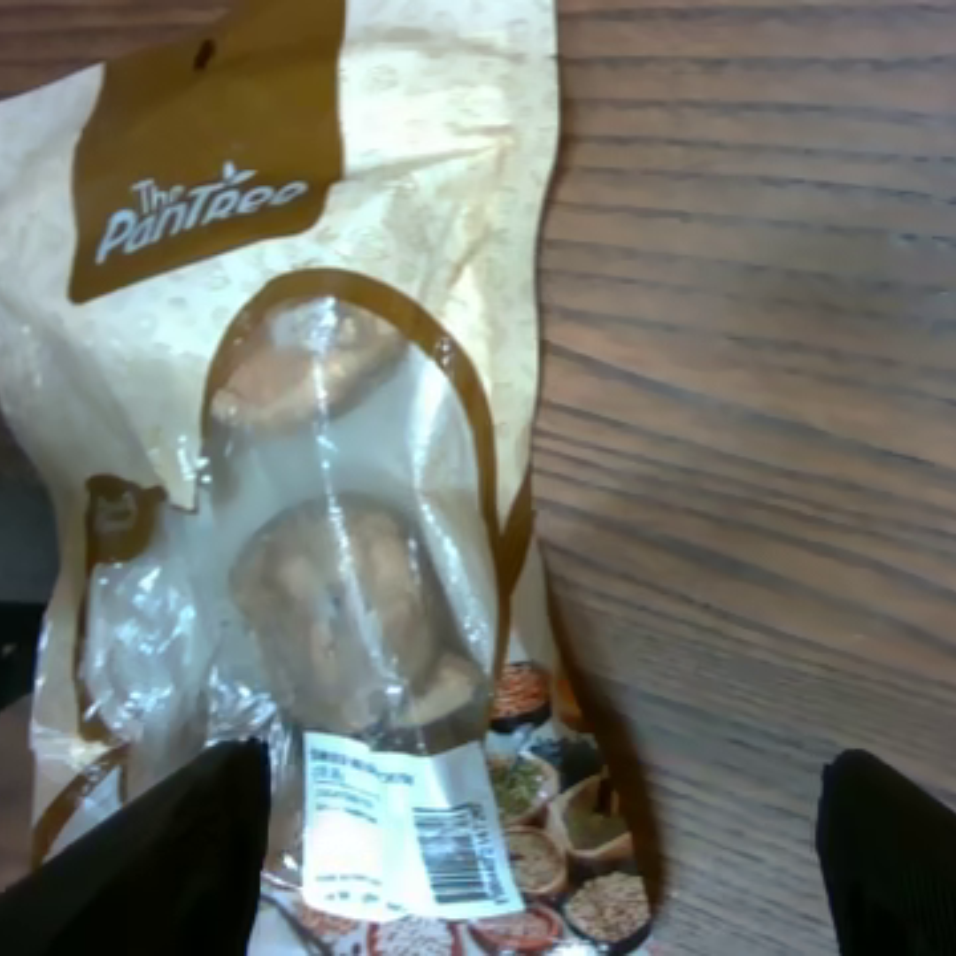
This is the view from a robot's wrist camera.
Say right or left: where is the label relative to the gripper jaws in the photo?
left
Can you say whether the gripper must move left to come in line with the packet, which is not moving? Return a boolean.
true
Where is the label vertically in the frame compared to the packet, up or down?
down
